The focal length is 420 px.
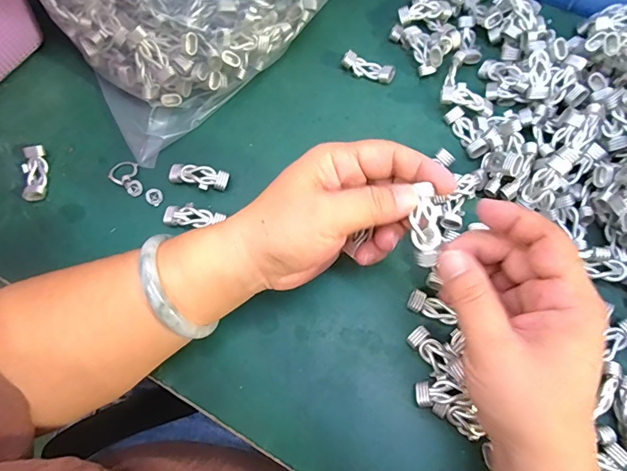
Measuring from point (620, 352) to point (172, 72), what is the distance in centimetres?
37.4

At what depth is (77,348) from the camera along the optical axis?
0.23 metres

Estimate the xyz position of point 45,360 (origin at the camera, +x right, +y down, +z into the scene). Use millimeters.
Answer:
(-148, 69, 230)

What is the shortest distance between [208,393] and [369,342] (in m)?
0.11

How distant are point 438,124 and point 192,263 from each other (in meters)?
0.23

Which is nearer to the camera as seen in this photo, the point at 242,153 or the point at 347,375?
the point at 347,375

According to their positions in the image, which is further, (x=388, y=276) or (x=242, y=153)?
(x=242, y=153)

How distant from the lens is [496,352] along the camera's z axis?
0.19 m

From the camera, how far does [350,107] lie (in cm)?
35.3

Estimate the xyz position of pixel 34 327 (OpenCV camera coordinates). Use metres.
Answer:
(-0.152, 0.050, 0.227)

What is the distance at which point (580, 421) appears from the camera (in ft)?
0.60

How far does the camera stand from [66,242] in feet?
1.03

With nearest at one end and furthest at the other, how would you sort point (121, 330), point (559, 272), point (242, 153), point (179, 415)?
point (559, 272) < point (121, 330) < point (242, 153) < point (179, 415)

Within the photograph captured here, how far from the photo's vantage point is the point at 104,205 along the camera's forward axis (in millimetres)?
324

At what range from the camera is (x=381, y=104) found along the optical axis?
35.2 centimetres

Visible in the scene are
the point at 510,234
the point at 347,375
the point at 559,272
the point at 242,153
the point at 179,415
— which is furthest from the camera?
the point at 179,415

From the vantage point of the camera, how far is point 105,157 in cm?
34.0

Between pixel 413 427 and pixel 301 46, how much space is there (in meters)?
0.32

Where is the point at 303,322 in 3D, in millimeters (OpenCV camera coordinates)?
(-7, 61, 293)

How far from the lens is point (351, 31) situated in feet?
1.23

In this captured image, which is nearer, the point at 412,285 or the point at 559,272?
the point at 559,272

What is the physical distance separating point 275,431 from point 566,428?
0.547ft

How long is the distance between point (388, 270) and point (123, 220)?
0.671 ft
